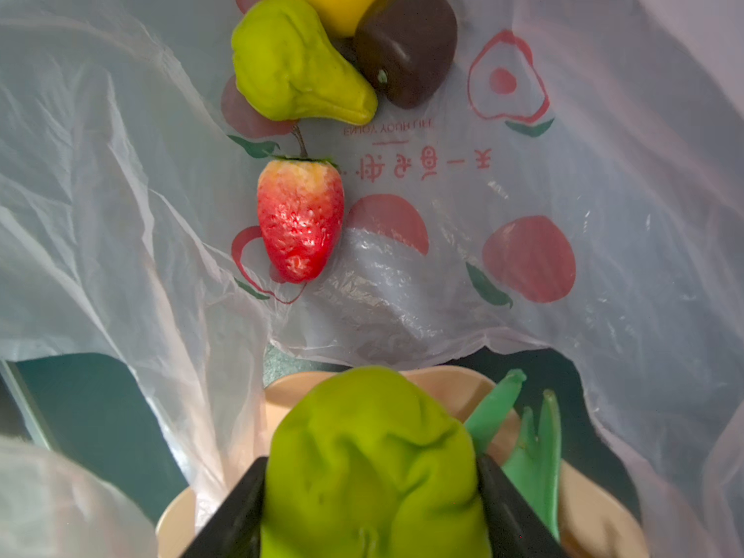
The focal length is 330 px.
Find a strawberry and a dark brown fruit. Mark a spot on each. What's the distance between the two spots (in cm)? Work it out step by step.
Strawberry: pixel (300, 220), depth ≈ 20.7 cm
Dark brown fruit: pixel (406, 48), depth ≈ 19.5 cm
Difference across the image ≈ 11.2 cm
Depth difference = 20.7 − 19.5 = 1.2 cm
Distance = √(difference across the image² + depth difference²) = √(11.2² + 1.2²) = 11.3 cm
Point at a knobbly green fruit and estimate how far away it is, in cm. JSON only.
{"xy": [370, 426], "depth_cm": 8.2}
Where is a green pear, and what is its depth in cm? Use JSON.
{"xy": [292, 72], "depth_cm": 19.5}
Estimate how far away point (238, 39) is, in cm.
19.5
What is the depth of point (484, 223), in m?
0.23
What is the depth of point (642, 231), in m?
0.22
